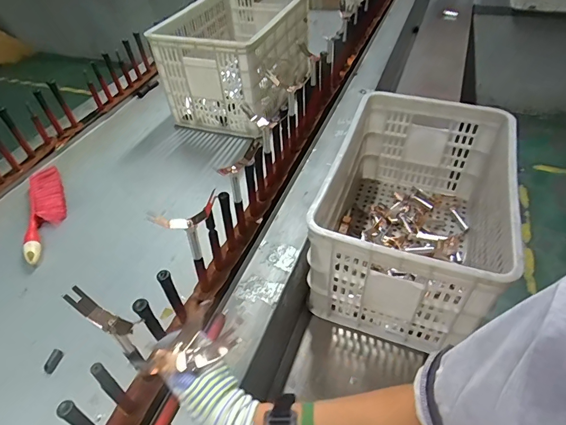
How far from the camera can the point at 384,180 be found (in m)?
1.153

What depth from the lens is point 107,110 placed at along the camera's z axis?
1.235m

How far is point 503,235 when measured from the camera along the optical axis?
680mm

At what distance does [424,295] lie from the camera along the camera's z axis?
2.238 feet

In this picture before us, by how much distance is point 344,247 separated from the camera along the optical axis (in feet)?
2.162

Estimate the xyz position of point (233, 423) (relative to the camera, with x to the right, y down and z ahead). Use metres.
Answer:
(-0.053, 0.225, 0.412)

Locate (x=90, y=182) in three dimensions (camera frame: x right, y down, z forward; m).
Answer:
(-0.486, -0.077, 0.977)

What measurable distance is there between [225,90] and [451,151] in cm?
62.4

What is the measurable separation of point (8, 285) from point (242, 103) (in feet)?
2.209

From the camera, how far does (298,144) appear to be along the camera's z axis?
3.372 feet

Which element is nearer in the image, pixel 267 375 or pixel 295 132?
pixel 267 375

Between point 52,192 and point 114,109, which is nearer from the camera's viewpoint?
point 52,192

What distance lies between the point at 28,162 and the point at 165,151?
35.3cm

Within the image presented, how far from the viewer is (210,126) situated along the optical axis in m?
1.117

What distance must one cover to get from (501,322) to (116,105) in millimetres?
1291

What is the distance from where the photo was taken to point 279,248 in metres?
0.787

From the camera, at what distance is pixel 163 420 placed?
55.9 centimetres

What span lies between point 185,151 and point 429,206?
0.690 meters

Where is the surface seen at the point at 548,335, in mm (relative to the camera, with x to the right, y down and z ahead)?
(133, 62, 193)

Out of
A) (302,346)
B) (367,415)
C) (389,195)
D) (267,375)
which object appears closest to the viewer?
(367,415)

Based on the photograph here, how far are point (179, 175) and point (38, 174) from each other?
1.124 feet

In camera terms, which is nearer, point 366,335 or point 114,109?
point 366,335

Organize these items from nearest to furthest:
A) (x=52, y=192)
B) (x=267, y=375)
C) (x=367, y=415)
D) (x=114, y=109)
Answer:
(x=367, y=415) → (x=267, y=375) → (x=52, y=192) → (x=114, y=109)
